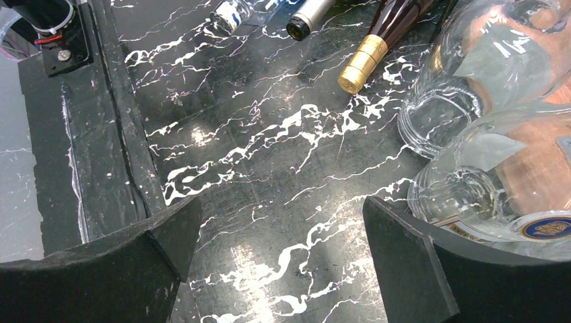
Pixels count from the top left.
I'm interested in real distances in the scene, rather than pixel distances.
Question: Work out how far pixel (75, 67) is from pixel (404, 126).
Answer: 47.1 cm

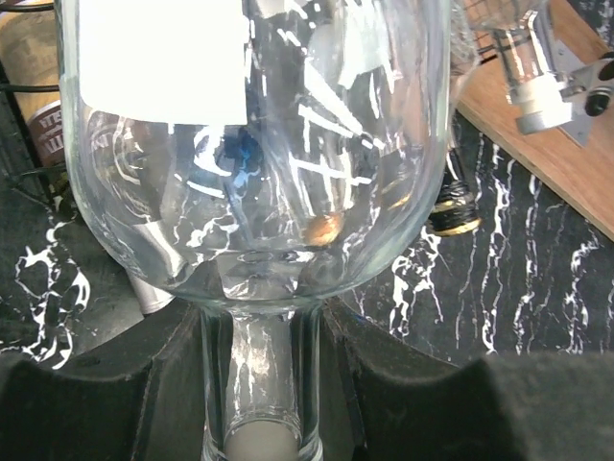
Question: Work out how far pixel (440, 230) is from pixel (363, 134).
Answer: 17.9 cm

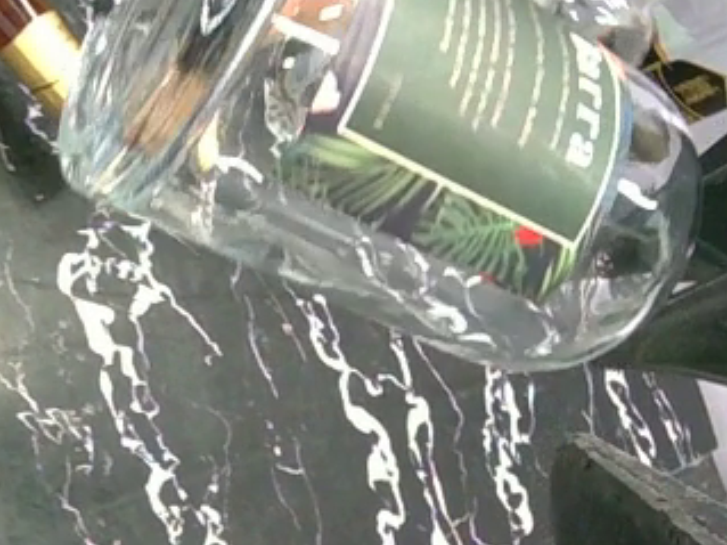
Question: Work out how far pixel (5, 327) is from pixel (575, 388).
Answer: 41.6 cm

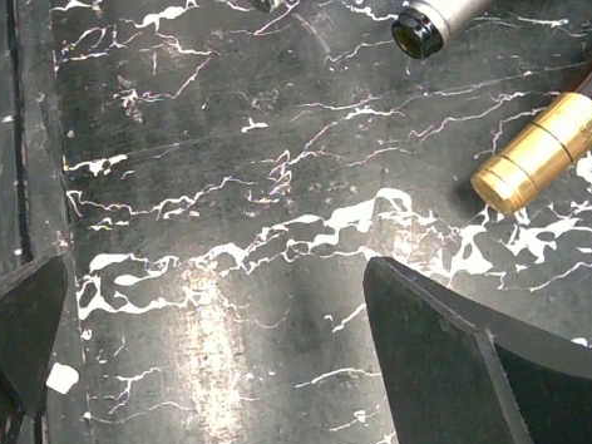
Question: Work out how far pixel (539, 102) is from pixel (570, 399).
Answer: 30.5 cm

